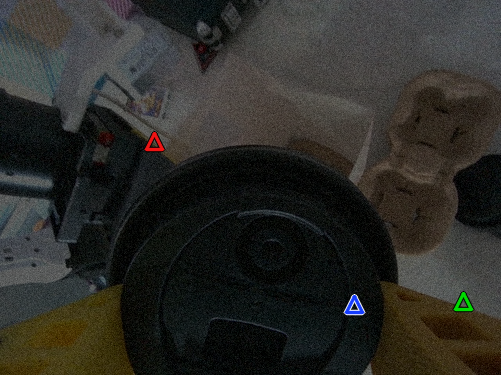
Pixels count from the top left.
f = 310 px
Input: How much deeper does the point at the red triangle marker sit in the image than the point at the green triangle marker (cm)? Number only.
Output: 18.2
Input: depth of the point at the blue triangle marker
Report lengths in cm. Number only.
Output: 7.6
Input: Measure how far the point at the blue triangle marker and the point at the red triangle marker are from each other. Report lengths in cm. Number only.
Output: 53.4
